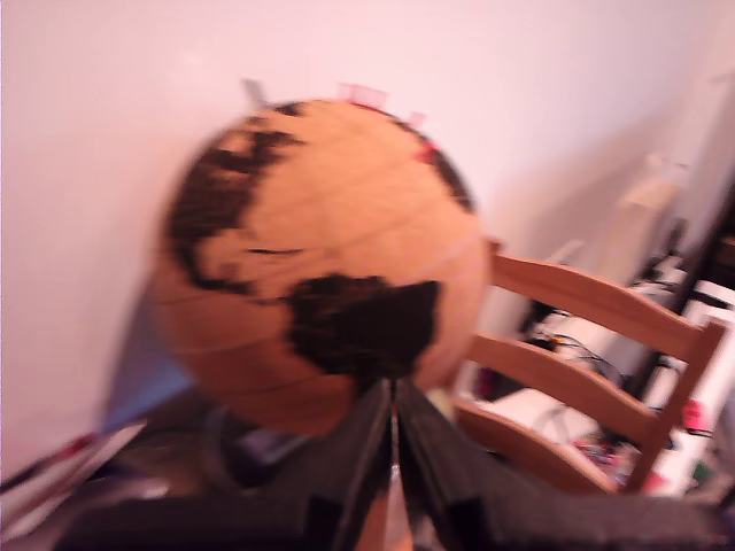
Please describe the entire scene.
A tan globe with dark continents and a few small red markers stands before a pale wall, with the slatted back of a wooden chair to its right. Dark gripper fingers extend from the bottom edge towards the globe. Various cluttered items, including cables, are visible in the background on the right.
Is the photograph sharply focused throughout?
No, the photograph is noticeably blurry.
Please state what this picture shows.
The picture shows a tan globe with dark landmasses in front of a pale wall, with a wooden chair beside it and gripper fingers in the foreground.
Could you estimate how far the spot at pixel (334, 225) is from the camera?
Roughly 0.308 m.
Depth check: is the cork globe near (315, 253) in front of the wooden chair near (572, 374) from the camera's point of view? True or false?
True.
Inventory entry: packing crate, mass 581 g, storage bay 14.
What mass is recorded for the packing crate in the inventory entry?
581 g
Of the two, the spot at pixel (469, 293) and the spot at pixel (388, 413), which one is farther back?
The spot at pixel (469, 293).
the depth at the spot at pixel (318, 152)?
Roughly 0.323 m.
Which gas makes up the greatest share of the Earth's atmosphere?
Nitrogen makes up the greatest share of the Earth's atmosphere.
